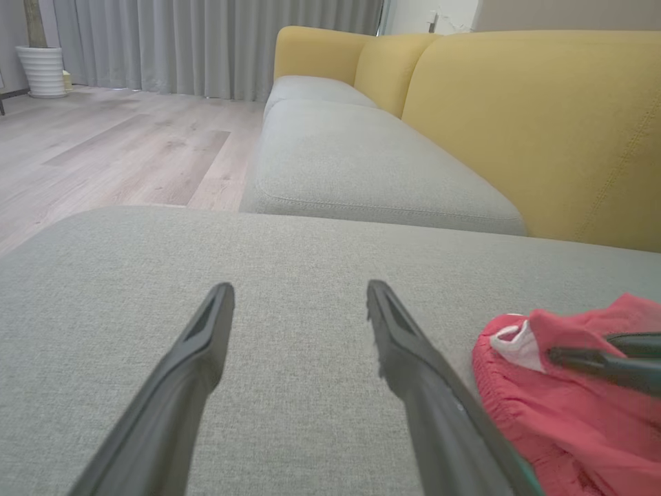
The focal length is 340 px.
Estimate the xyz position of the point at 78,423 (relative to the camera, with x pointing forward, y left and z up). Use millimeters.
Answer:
(173, 145, -101)

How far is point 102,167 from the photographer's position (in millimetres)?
1459

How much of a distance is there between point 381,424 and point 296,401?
54 mm

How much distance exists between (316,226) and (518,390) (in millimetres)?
293

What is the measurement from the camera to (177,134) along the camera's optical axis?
2088 millimetres

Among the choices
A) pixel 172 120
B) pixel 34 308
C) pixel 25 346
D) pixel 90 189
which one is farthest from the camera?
pixel 172 120

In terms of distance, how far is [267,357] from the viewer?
23.2cm

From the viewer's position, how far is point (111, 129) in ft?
6.54

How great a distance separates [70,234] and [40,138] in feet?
6.44

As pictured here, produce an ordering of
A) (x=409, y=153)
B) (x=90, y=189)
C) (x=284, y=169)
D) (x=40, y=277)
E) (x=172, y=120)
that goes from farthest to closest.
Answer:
(x=172, y=120) → (x=90, y=189) → (x=409, y=153) → (x=284, y=169) → (x=40, y=277)

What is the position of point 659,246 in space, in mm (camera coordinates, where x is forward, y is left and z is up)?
(666, -622, 3)

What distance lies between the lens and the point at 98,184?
130.1 centimetres

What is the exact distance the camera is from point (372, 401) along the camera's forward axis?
217 millimetres

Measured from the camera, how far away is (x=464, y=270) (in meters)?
0.37

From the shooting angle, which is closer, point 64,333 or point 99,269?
point 64,333

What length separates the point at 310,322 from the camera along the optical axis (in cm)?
26.8

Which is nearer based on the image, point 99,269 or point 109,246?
point 99,269

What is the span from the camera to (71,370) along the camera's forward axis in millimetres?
200

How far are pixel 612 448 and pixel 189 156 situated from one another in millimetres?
1906

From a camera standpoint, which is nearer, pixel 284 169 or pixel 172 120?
pixel 284 169

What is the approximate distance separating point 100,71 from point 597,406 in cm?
431.8

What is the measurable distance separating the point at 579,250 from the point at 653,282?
0.09 m

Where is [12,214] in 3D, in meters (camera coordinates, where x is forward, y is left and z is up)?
(1.010, 1.067, 0.116)
